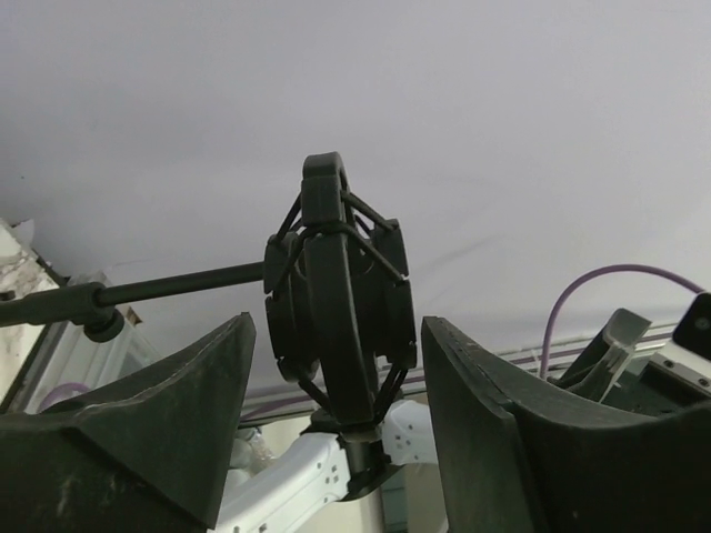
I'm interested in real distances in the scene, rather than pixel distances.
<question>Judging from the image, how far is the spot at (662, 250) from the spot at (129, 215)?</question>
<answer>628 millimetres.</answer>
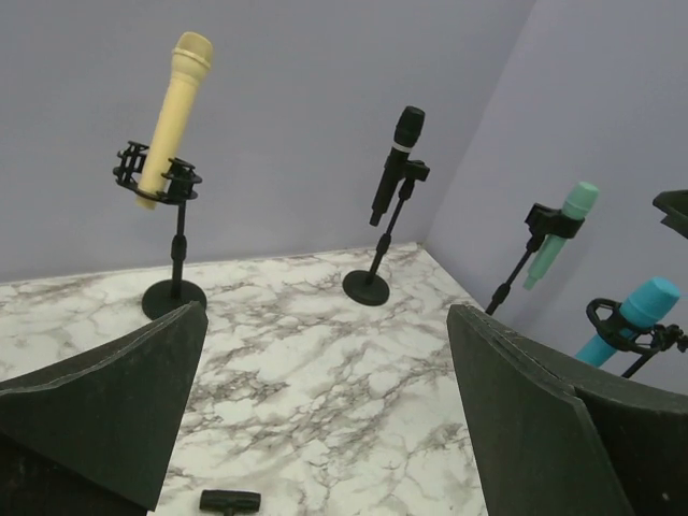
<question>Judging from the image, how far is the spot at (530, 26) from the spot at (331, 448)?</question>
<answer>943 millimetres.</answer>
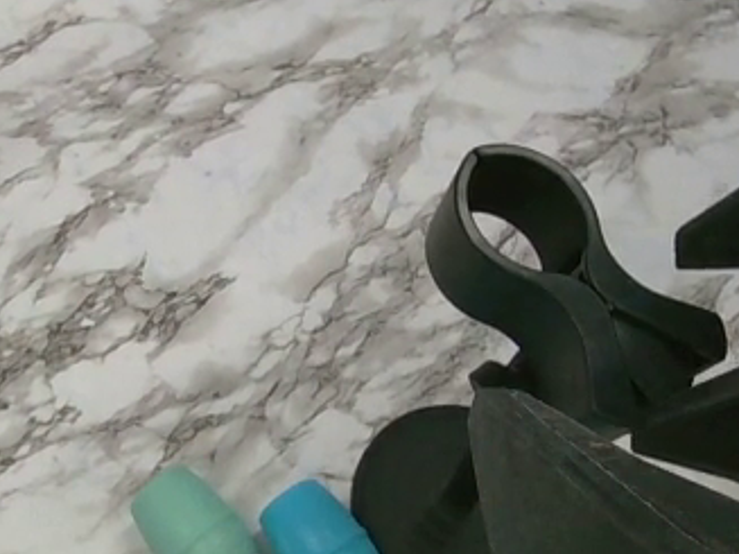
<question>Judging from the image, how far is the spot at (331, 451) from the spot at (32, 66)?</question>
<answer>350 millimetres.</answer>
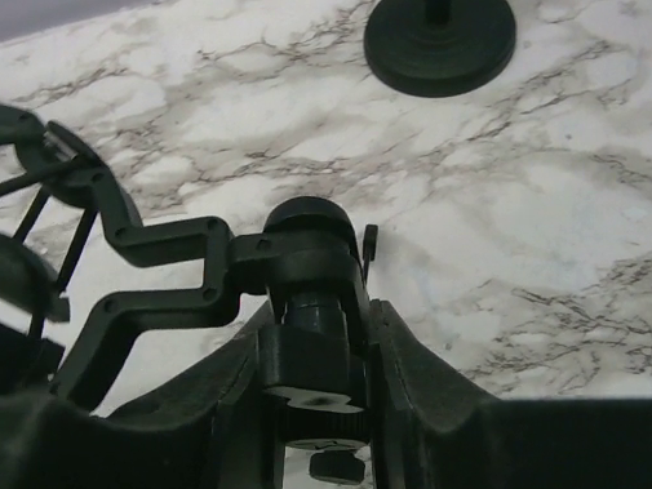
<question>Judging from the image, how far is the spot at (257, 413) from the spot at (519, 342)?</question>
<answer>212 millimetres.</answer>
